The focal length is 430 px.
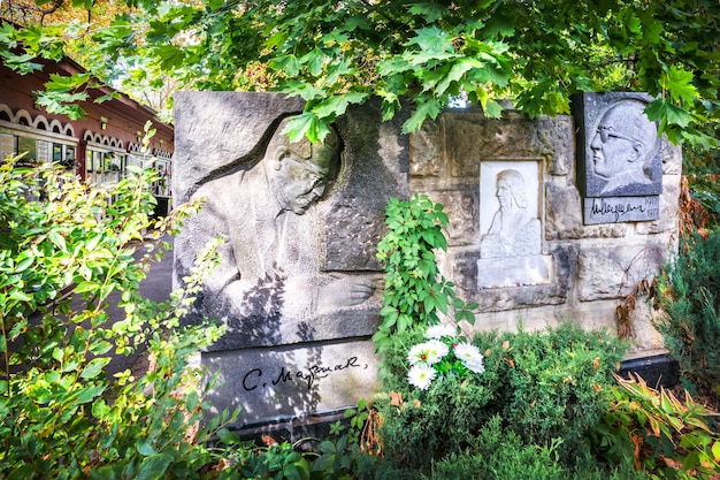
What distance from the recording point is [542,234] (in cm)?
262

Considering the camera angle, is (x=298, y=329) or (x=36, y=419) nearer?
(x=36, y=419)

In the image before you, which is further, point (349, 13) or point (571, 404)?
point (349, 13)

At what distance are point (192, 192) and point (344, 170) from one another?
2.48ft

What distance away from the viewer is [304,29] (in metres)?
1.93

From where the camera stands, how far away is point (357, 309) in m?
2.26

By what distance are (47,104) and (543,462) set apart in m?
2.83

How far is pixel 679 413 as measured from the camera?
160 cm

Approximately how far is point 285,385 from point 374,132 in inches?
54.4

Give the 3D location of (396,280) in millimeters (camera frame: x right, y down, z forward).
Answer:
(181, 201, 2129)

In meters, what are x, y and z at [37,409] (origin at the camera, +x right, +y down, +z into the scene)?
(-0.71, 0.37, 0.95)

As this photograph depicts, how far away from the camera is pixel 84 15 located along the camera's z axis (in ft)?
28.8

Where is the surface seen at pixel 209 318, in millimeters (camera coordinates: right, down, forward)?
(-737, 384, 2098)

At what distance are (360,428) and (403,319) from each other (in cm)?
64

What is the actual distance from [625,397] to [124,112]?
9123 millimetres

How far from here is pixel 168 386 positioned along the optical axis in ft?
3.88

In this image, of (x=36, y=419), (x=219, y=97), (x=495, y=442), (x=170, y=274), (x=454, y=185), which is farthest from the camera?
(x=170, y=274)

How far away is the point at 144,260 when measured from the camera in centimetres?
159

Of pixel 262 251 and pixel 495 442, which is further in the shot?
pixel 262 251

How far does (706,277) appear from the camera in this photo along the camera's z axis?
2.47 meters

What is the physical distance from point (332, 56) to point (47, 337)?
4.89 ft

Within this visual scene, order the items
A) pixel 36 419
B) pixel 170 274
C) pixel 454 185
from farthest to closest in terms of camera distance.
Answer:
1. pixel 170 274
2. pixel 454 185
3. pixel 36 419

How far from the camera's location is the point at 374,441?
2096 mm
